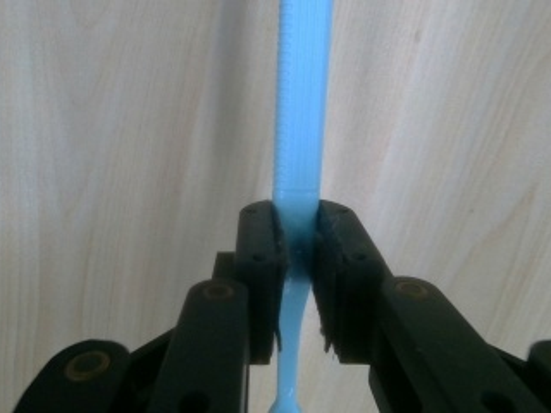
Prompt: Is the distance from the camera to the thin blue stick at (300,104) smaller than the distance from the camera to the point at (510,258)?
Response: yes

